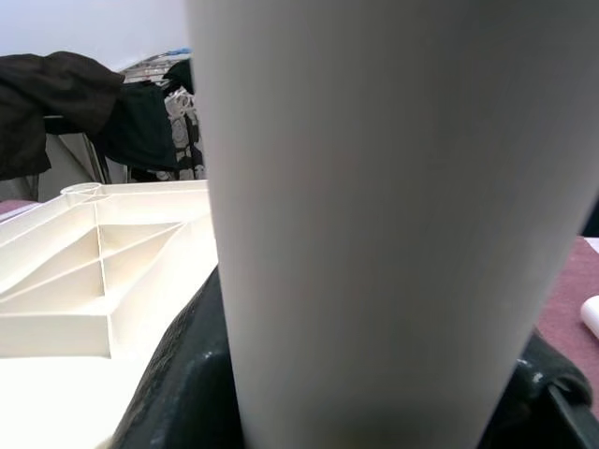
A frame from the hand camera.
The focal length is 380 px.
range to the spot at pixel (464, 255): 5 cm.
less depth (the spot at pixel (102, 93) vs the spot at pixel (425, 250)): The spot at pixel (425, 250).
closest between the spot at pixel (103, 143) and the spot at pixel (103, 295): The spot at pixel (103, 295).
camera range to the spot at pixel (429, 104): 4 cm.
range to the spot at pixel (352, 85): 4 cm.
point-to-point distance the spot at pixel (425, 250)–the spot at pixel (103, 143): 102 cm.
